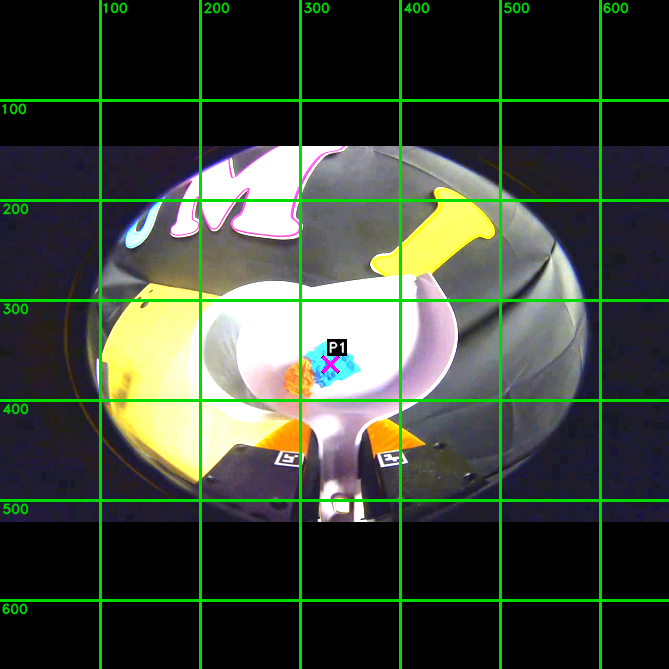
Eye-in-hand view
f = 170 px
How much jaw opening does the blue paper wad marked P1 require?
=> about 42 mm
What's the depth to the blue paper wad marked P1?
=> about 162 mm
